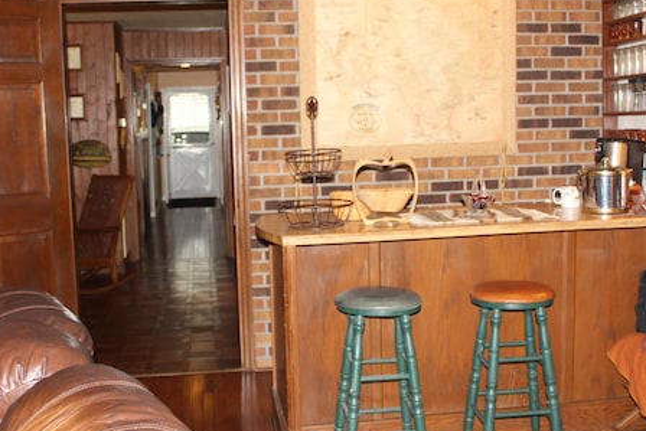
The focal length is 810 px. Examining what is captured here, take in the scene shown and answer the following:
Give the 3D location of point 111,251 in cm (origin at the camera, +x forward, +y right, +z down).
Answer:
(739, -194, 33)

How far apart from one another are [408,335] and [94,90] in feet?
18.8

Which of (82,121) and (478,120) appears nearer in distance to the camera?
(478,120)

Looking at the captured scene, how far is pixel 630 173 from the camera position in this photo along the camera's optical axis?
11.7ft

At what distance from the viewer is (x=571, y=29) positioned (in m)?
4.84

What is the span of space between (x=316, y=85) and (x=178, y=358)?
187cm

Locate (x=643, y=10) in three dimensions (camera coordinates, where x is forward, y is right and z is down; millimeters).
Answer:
(4491, 1781, -1137)

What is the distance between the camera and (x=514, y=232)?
132 inches

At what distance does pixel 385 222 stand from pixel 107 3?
227 centimetres

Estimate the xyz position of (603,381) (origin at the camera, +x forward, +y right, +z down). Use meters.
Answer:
(3.61, 1.25, 0.74)

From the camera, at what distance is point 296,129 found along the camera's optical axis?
4.63 m

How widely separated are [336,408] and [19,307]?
1520 millimetres

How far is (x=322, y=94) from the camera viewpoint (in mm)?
4599

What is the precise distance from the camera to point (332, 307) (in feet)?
11.2

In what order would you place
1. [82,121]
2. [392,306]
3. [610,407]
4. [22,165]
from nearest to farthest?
[392,306], [610,407], [22,165], [82,121]

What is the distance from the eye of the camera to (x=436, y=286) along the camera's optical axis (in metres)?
3.48

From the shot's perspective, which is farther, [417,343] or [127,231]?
[127,231]

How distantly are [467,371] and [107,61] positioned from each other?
563 cm

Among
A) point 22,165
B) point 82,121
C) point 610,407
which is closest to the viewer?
point 610,407

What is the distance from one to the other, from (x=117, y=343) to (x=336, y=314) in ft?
7.93

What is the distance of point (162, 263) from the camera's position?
28.4 ft

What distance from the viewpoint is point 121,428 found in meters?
1.24

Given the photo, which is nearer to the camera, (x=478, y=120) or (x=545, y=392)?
(x=545, y=392)
